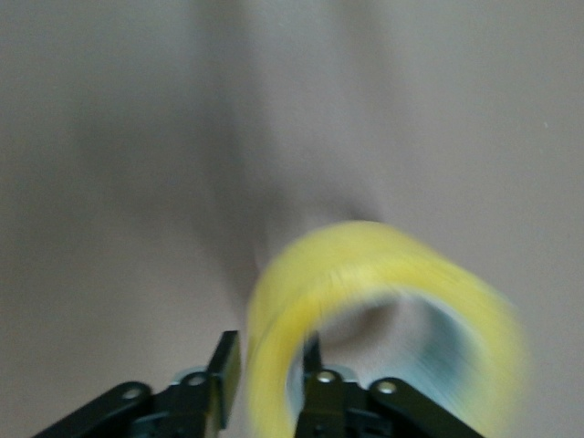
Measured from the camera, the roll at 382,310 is 21.5cm away.
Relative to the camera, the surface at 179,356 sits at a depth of 21.5cm.
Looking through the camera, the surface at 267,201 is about 21.8cm away.
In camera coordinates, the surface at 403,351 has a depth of 20.0cm.
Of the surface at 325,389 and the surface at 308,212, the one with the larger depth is the surface at 308,212.
